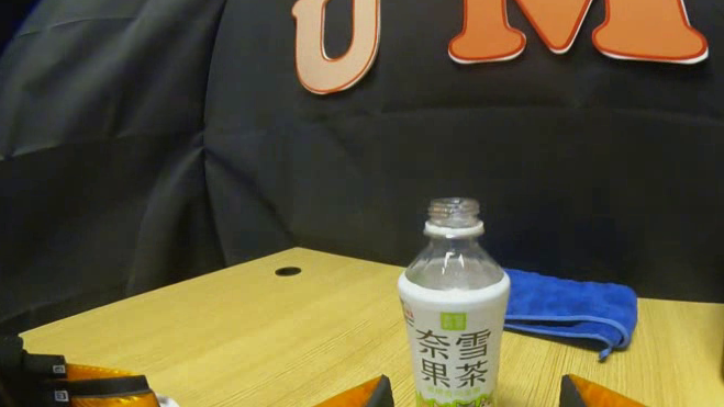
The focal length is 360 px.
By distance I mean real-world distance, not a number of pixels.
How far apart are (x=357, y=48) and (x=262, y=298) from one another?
494mm

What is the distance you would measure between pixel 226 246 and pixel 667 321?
1009 mm

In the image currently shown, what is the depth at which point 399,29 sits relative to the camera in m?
0.503

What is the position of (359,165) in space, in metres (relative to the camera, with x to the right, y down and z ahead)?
(-0.006, -0.075, 0.611)

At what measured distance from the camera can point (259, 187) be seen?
0.803 m

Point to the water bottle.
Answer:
[455,343]

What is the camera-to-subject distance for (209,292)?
599 mm

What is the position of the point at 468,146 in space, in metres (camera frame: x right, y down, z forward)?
(0.146, -0.093, 0.474)

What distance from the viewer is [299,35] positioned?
25.95 inches

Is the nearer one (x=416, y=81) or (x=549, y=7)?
(x=549, y=7)

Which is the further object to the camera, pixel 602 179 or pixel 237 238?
pixel 237 238

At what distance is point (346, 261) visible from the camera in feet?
2.205

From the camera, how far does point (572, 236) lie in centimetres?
40.0

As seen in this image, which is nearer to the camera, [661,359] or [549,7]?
[661,359]

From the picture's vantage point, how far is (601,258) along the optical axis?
1.246 ft

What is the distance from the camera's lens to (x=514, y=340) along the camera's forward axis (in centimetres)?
35.5

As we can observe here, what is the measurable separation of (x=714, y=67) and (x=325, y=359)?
58.5cm

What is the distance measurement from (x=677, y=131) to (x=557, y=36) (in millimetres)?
198
